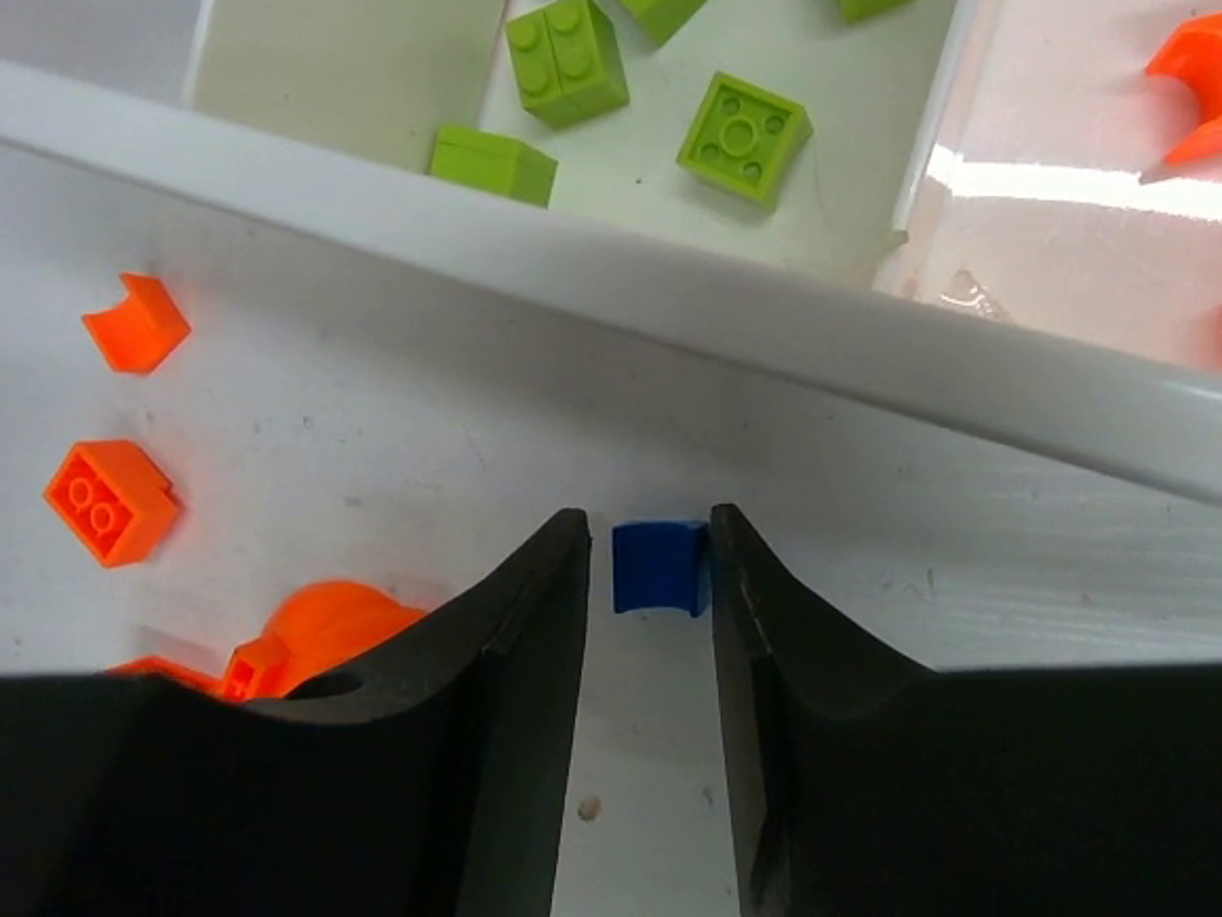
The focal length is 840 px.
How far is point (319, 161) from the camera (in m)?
0.065
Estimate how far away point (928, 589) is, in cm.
14.3
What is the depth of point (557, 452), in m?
0.162
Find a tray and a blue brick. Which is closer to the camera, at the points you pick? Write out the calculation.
Tray: pixel (843, 359), depth ~ 5.4 cm
Blue brick: pixel (658, 566), depth ~ 14.8 cm
Comparison: 5.4 < 14.8
Answer: tray
